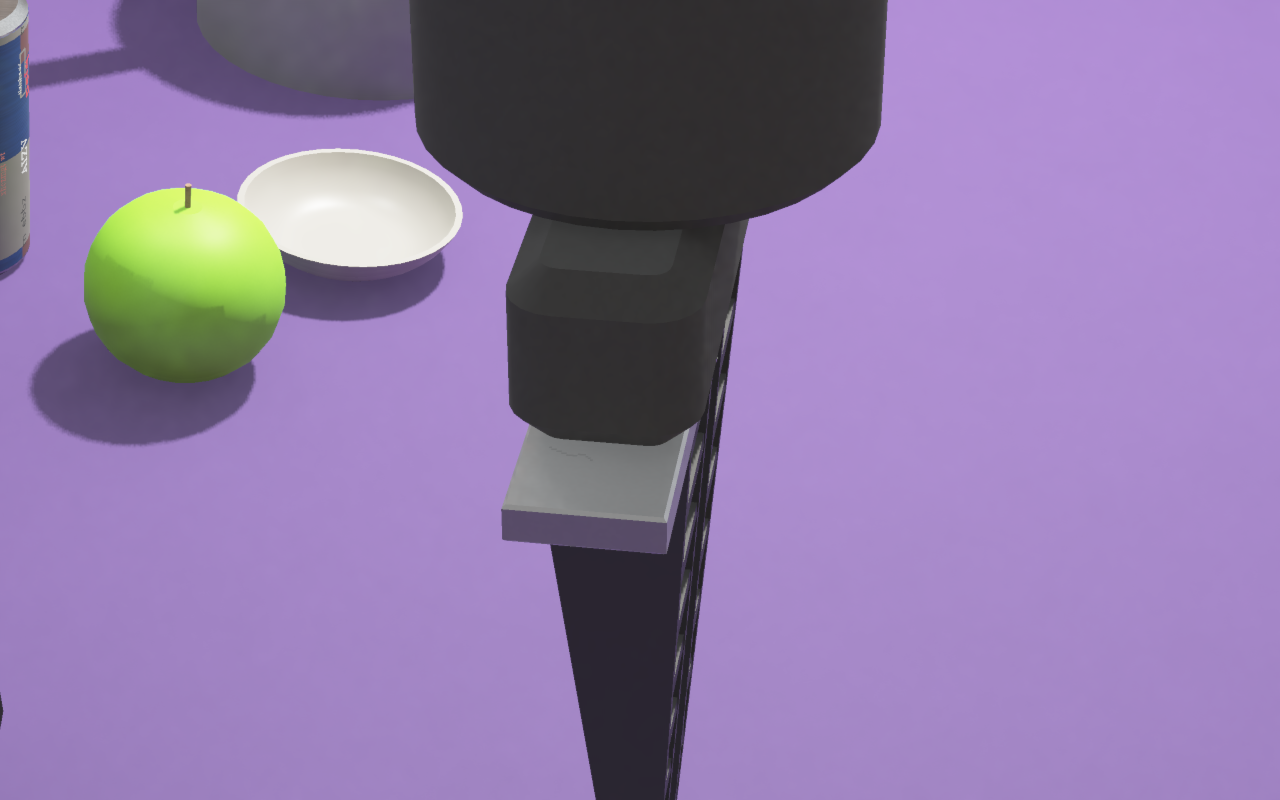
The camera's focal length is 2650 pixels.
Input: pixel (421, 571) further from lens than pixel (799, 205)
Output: no
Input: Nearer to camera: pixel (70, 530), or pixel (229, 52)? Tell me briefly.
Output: Between pixel (70, 530) and pixel (229, 52), the one that comes first in depth is pixel (70, 530).
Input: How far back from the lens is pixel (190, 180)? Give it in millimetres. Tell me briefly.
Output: In camera coordinates, pixel (190, 180) has a depth of 1226 mm.
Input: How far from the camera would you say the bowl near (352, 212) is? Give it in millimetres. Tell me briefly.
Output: The bowl near (352, 212) sits 1213 mm from the camera.
